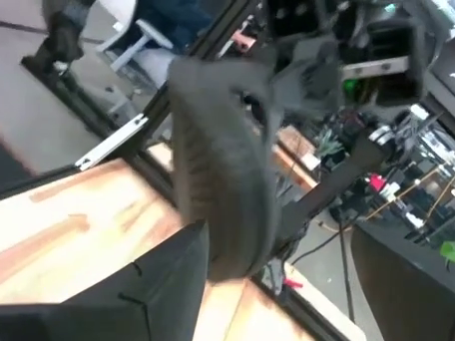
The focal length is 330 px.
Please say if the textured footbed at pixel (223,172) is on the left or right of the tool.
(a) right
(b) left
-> (b) left
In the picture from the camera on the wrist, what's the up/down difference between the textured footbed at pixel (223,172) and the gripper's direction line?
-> 0.014 metres up
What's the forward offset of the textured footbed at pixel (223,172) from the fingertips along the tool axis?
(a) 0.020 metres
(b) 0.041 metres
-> (a) 0.020 metres
